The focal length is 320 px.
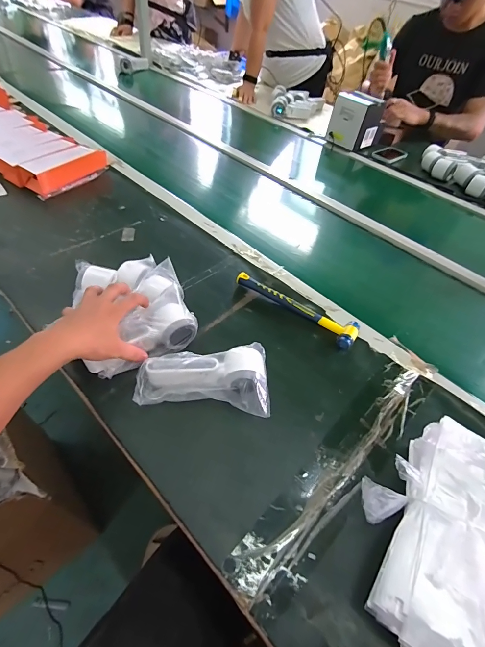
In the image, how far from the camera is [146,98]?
1.87 m

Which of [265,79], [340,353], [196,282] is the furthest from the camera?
[265,79]

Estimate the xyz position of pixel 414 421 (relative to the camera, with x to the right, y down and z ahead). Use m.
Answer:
(0.252, 0.143, 0.467)

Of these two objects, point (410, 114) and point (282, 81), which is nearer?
point (410, 114)

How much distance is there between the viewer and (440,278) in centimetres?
78.9

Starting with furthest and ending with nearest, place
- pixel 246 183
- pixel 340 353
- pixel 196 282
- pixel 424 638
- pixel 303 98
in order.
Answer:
1. pixel 246 183
2. pixel 303 98
3. pixel 196 282
4. pixel 340 353
5. pixel 424 638

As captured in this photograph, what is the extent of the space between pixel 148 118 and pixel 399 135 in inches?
56.84

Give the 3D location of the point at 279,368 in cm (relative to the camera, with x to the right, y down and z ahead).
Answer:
(6.2, 7.5, 53.1)

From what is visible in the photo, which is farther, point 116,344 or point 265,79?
point 265,79

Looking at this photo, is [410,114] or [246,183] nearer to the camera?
[410,114]

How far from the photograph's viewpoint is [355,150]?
1125 mm

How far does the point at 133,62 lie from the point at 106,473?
1789 mm

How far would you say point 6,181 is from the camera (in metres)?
0.79

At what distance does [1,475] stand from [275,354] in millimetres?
765

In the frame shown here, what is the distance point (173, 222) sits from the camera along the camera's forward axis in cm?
75.2

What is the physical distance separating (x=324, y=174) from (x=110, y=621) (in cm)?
136.3

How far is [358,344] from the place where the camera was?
1.833ft

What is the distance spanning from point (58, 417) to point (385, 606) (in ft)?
3.91

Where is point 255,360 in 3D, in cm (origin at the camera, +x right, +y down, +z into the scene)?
(2.0, 5.4, 47.0)

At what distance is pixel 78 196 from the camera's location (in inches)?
31.54

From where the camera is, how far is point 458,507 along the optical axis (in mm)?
353

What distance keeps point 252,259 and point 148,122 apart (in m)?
1.75

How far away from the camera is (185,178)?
7.082 ft
